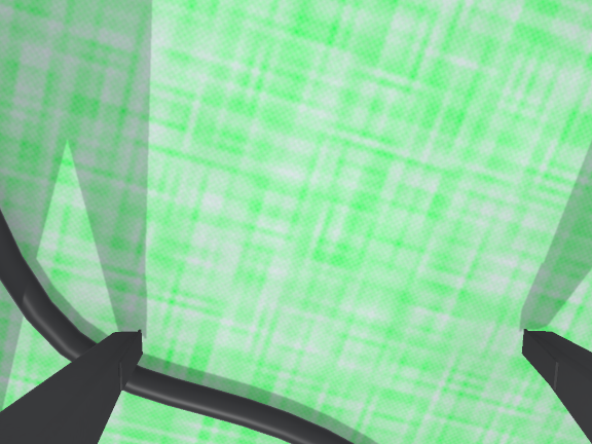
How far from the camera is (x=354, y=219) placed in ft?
0.44

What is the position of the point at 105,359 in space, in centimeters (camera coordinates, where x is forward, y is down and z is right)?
(11.7, 2.6, -3.7)

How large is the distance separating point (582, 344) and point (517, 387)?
18mm

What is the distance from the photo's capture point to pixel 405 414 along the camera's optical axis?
150 millimetres

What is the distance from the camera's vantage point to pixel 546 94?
0.414 ft

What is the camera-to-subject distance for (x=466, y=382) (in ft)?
0.48

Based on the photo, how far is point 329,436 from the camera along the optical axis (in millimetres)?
146

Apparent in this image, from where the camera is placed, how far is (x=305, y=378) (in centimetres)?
14.6

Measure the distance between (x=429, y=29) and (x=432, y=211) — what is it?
0.04 meters

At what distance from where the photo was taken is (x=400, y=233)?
13.5 cm

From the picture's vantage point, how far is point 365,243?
0.14 meters

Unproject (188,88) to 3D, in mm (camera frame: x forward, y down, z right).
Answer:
(124, -27, -22)

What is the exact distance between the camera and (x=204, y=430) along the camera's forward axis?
0.15 metres

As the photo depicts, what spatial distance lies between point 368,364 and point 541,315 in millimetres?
42

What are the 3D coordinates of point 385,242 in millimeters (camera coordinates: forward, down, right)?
(135, 4, 20)

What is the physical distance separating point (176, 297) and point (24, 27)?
64 millimetres

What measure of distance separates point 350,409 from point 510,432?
4.1cm

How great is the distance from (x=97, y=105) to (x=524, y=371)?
0.12 meters
